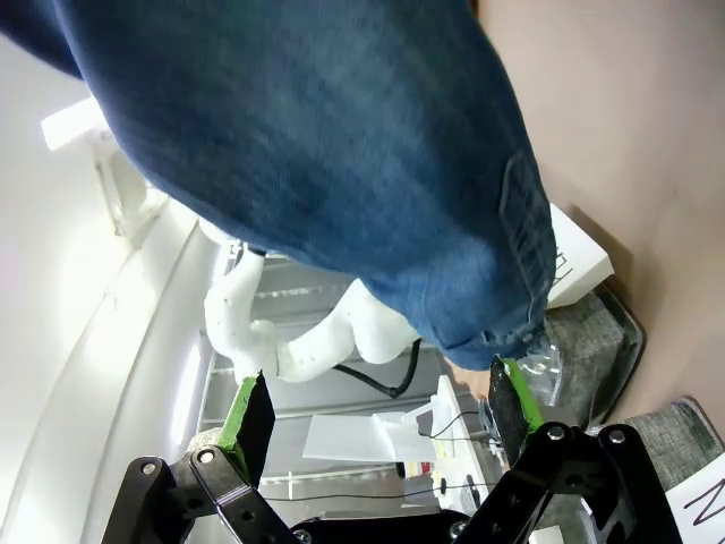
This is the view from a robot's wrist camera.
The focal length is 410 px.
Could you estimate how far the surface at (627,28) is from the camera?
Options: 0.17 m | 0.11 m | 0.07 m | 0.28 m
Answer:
0.28 m
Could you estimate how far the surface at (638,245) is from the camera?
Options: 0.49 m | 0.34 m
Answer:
0.34 m
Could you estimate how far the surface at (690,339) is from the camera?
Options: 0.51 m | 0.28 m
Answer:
0.28 m
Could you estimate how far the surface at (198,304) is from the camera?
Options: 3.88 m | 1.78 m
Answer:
3.88 m
